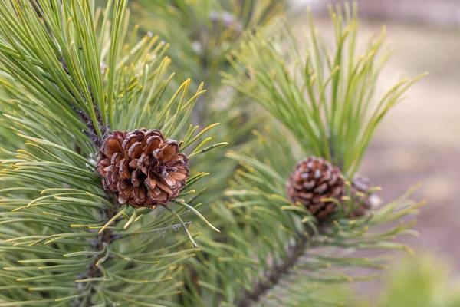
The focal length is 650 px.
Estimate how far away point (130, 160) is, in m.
0.308
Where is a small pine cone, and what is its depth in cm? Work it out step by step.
Pixel: (142, 167)
Edges: (99, 154), (185, 180)
Span in the image = sqrt((185 - 99)^2 + (180 - 154)^2) = 90 px
Actual span: about 4.2 cm
Depth = focal length * actual span / span in the image = 650 * 4.2 / 90 = 30.3 cm
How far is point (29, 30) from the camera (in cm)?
29.7
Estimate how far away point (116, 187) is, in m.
0.307
